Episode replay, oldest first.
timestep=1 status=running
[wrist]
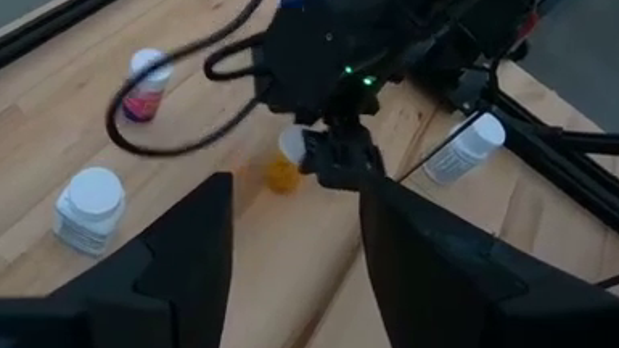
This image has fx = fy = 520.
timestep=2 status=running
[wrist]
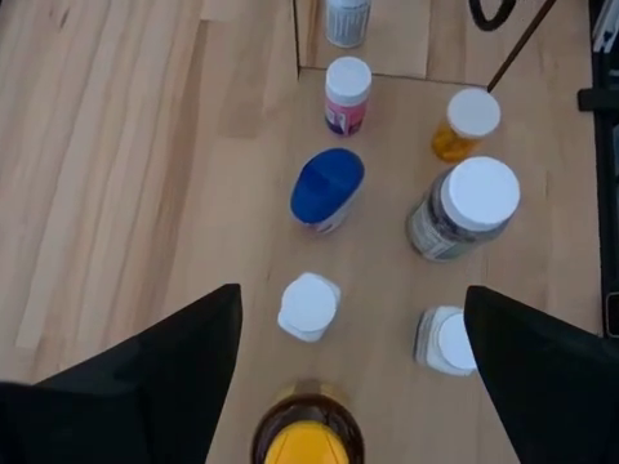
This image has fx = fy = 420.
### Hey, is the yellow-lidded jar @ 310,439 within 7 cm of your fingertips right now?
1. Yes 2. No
2.

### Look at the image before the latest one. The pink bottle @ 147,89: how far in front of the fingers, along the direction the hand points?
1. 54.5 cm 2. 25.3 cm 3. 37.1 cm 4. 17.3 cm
3.

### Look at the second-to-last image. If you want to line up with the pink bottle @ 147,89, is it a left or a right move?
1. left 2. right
1.

